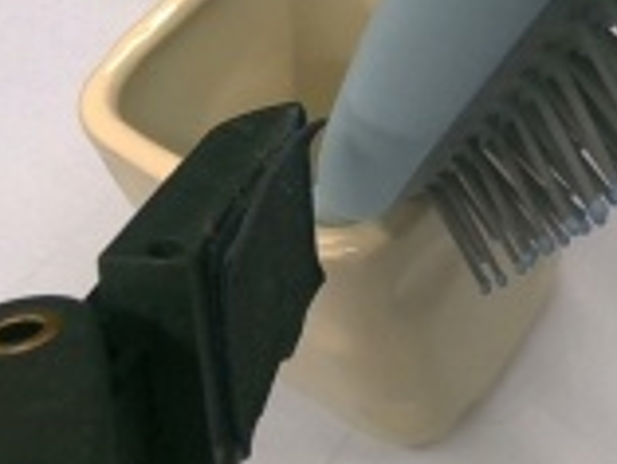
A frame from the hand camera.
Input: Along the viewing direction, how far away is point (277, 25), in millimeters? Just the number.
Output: 216
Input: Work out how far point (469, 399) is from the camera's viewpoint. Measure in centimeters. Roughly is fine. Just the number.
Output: 22
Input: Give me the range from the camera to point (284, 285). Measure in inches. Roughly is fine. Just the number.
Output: 4
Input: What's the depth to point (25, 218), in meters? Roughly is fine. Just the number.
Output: 0.31
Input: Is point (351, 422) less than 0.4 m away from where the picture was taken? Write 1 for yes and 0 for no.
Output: 1
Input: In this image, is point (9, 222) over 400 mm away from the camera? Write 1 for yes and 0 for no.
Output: 0
